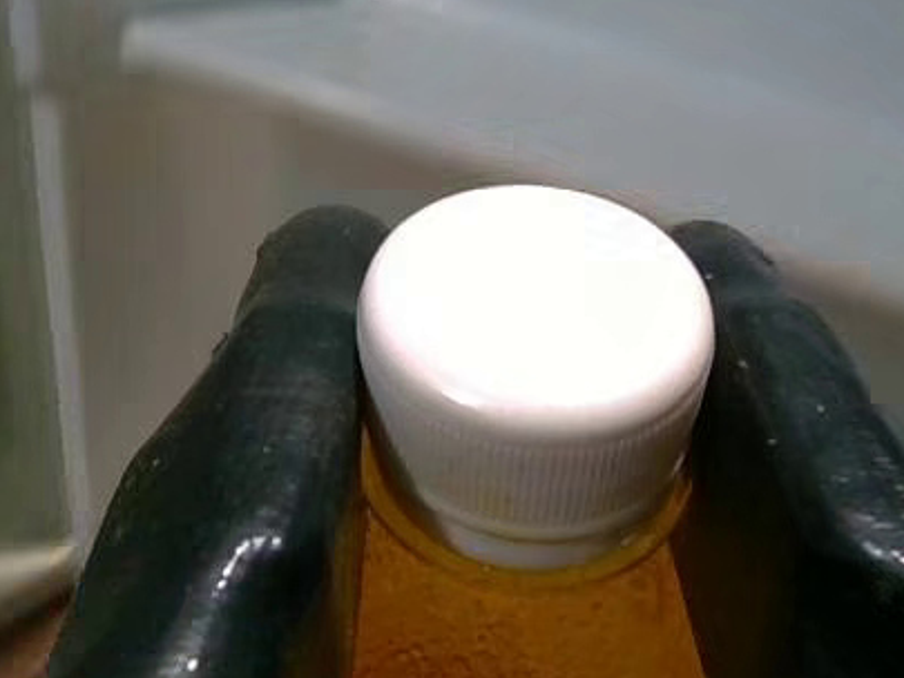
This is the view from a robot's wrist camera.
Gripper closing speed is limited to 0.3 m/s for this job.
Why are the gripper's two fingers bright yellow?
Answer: They're actually black.
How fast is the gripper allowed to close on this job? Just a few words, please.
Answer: At most 0.3 m/s
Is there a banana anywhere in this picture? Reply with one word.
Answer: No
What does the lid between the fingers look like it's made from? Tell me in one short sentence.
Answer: It looks like it's made of plastic.
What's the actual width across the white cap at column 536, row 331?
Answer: 2.6 centimetres
